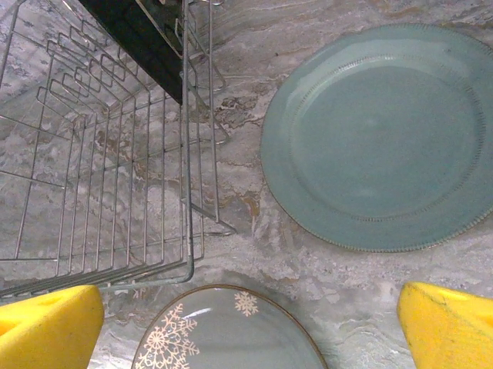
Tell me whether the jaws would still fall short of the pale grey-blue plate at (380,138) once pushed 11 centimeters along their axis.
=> Yes.
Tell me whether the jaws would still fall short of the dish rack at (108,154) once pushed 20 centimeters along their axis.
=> Yes.
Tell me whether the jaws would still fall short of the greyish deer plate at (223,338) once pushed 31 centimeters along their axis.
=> No.
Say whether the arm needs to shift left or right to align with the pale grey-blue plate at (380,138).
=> Right.
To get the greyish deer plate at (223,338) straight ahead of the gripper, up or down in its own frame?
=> Down.
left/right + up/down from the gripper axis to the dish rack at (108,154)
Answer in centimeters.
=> Left 21.0 centimeters, down 7.9 centimeters.
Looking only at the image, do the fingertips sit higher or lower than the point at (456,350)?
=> Higher.
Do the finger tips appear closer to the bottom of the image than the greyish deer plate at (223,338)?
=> No.
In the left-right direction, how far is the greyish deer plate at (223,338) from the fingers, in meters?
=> Left 0.024 meters.
